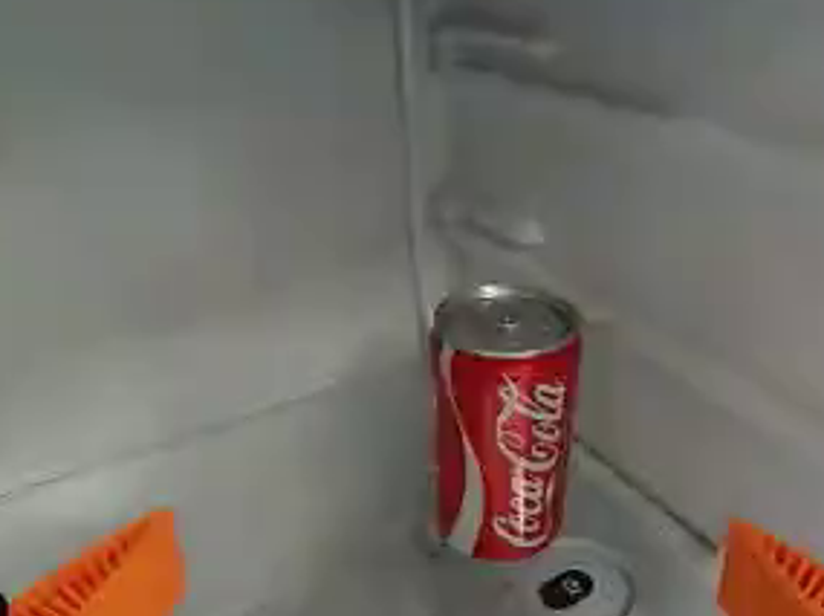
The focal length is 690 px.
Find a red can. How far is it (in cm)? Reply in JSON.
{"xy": [507, 342], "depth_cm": 24.2}
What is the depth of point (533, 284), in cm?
34.8
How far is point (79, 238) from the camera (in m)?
0.314
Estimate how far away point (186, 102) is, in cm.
31.9
